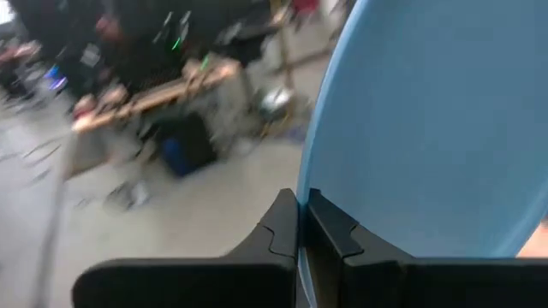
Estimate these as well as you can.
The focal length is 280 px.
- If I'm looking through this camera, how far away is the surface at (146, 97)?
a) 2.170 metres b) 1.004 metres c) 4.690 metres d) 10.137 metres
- a
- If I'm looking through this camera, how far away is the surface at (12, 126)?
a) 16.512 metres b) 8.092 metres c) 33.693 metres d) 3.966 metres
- d
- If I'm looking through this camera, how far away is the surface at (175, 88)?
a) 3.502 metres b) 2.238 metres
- b
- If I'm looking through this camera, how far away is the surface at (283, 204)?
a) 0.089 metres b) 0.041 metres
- a
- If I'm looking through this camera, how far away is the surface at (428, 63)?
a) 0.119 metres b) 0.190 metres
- a
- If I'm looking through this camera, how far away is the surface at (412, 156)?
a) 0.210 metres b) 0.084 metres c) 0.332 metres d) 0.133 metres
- d
